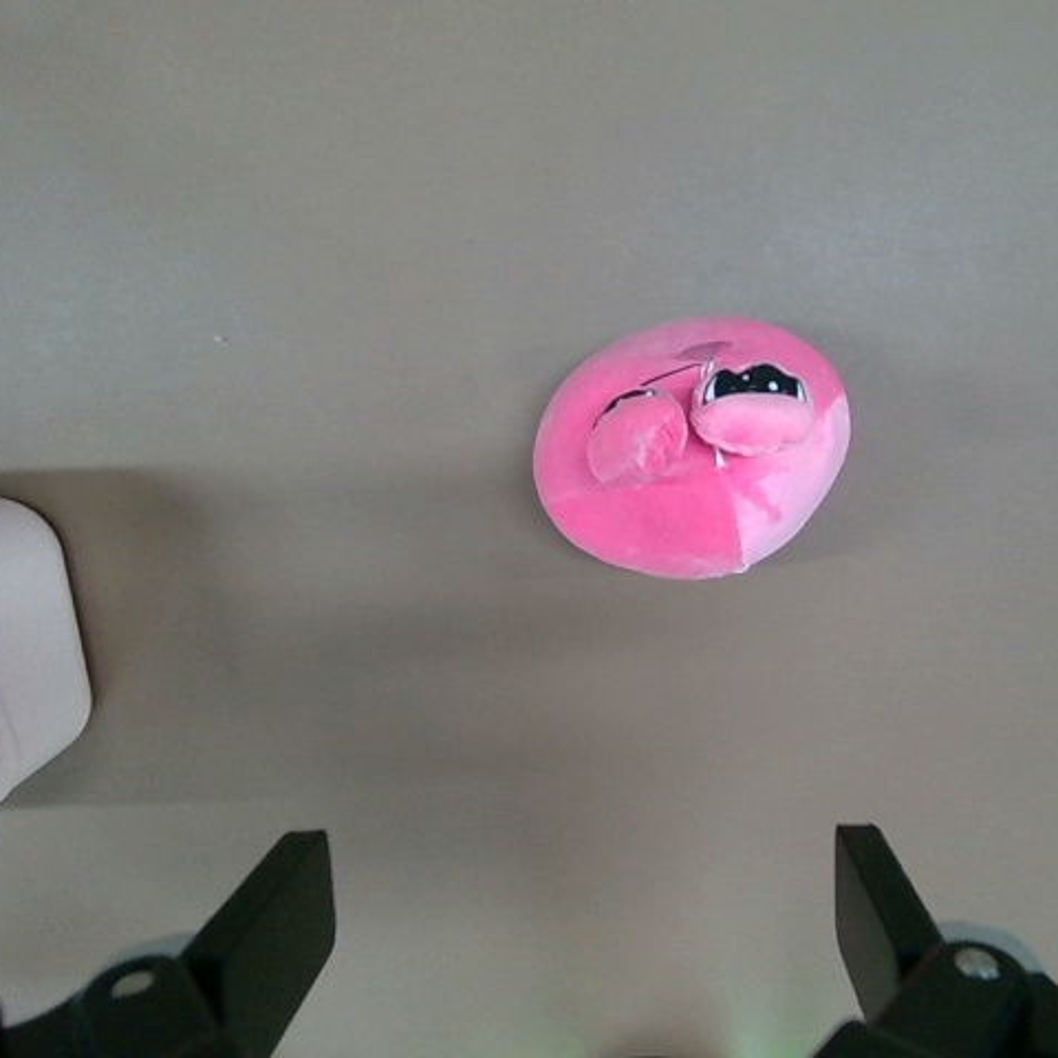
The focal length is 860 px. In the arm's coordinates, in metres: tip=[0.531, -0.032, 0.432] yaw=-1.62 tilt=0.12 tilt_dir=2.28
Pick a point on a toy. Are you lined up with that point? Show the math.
Toy: pixel (693, 441)
Where the gripper would land: (664, 532)
Gap right in the picture ≈ 0.016 m
Gap up in the picture ≈ 0.052 m
Picture right, in the arm's axes = (cos(yaw), sin(yaw)) = (cos(-1.62), sin(-1.62)) = (-0.049, -0.999)
Picture up, in the arm's axes = (-sin(yaw), cos(yaw)) = (0.999, -0.049)
Move = gap right × picture right + gap up × picture up = 0.016 × (-0.049, -0.999) + 0.052 × (0.999, -0.049) = (0.051, -0.019) m
Target = tip + move = (0.531, -0.032) + (0.051, -0.019) = (0.582, -0.051) m
Distance to move = √(0.051² + (-0.019)²) = 0.054 m
Lined up (within 0.02 m)? 0.054 ≥ 0.02, so no
